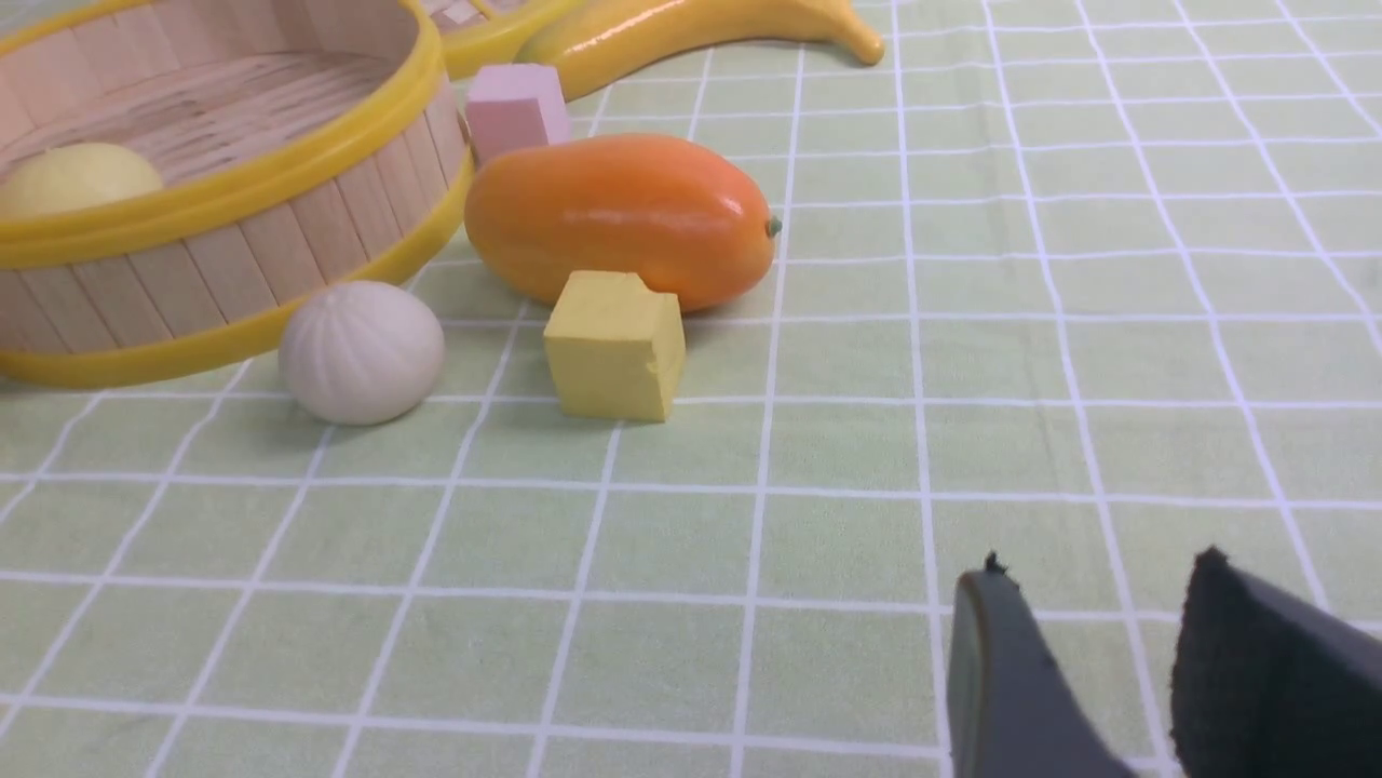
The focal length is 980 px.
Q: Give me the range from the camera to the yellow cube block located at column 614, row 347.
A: By my estimate, the yellow cube block located at column 614, row 347 is 30.2 cm from the camera.
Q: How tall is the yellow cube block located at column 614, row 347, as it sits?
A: As it sits, the yellow cube block located at column 614, row 347 is 3.6 cm tall.
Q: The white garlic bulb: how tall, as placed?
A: As it sits, the white garlic bulb is 4.0 cm tall.
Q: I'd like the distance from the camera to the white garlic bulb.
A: The z-distance from the camera to the white garlic bulb is 31.4 cm.
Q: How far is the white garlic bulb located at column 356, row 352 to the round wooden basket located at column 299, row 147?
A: A straight line from the white garlic bulb located at column 356, row 352 to the round wooden basket located at column 299, row 147 would be 8.1 cm long.
